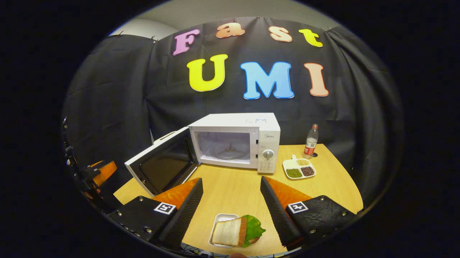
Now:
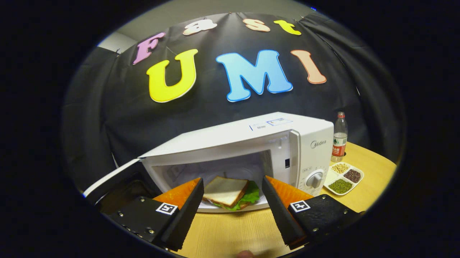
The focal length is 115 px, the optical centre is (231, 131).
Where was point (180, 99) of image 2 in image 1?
[212, 91]
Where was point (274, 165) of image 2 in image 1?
[250, 141]
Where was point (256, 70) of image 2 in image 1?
[268, 79]
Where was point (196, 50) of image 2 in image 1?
[226, 55]
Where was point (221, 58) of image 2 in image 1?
[244, 65]
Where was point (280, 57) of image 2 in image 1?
[292, 69]
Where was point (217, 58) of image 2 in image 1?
[241, 65]
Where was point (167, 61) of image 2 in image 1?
[204, 60]
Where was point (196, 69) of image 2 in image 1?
[225, 71]
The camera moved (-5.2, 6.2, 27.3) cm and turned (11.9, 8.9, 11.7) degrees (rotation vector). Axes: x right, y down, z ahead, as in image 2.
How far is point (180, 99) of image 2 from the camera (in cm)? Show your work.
In image 1: (212, 91)
Lens distortion: too large to triangulate
Estimated depth ≈ 49.3 cm
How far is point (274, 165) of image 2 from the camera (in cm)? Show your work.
In image 1: (250, 141)
Lens distortion: too large to triangulate
Estimated depth ≈ 18.8 cm
